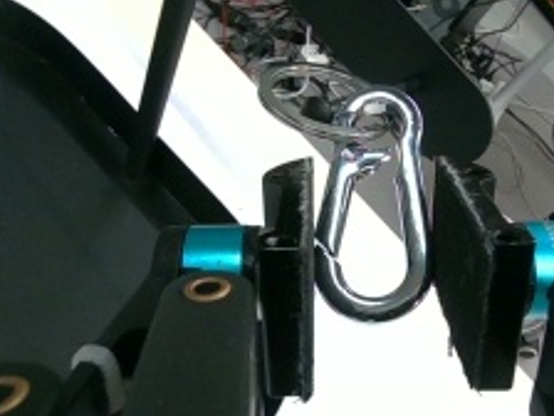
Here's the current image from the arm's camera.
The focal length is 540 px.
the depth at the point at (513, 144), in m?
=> 1.707
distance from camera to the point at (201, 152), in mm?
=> 345
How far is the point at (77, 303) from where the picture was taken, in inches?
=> 10.3
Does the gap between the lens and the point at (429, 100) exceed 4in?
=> yes
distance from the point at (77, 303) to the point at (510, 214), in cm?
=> 145.0
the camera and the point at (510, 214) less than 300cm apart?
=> yes
